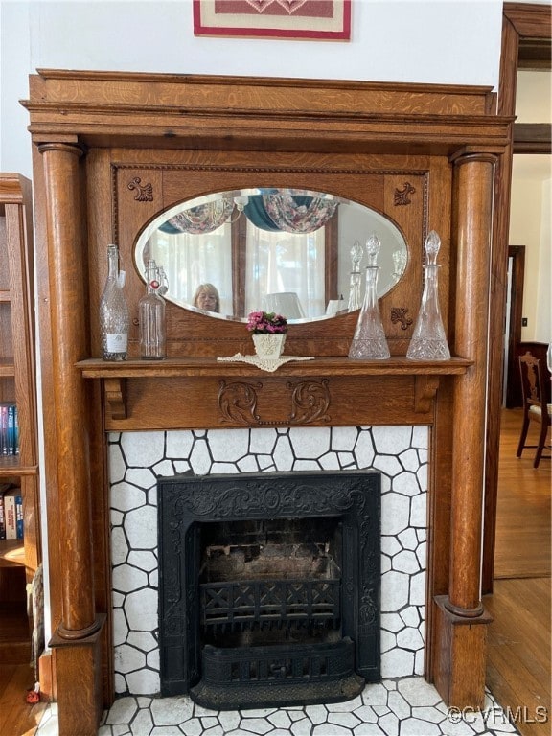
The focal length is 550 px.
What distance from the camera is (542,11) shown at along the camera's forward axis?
2.42 metres

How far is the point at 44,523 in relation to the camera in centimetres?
191

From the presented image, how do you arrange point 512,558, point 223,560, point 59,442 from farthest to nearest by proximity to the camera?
point 512,558, point 223,560, point 59,442

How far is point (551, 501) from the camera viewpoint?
3830mm

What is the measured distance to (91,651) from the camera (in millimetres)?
1740

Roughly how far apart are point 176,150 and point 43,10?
607 mm

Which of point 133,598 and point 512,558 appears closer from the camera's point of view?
point 133,598

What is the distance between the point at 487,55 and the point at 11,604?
9.15ft

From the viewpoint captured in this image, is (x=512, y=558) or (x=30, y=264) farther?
(x=512, y=558)

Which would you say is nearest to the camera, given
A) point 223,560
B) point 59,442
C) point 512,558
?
point 59,442

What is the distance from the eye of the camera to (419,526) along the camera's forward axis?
197cm

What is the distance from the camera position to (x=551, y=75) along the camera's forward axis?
2.92m

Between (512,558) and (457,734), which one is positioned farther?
(512,558)

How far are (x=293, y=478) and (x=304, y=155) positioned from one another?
1072 mm

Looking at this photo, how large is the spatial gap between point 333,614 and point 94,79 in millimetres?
1923

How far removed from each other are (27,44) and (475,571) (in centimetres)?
240

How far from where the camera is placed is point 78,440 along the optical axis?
1705 millimetres

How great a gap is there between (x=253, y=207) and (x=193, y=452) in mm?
841

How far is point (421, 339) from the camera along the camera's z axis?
1795 mm

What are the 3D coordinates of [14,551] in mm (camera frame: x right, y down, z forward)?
(-990, 696, 2102)

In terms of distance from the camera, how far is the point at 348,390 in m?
1.88

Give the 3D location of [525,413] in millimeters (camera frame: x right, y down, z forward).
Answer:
(2161, 394, 4797)

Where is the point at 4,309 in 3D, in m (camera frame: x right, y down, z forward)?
(-1.07, -0.23, 2.19)
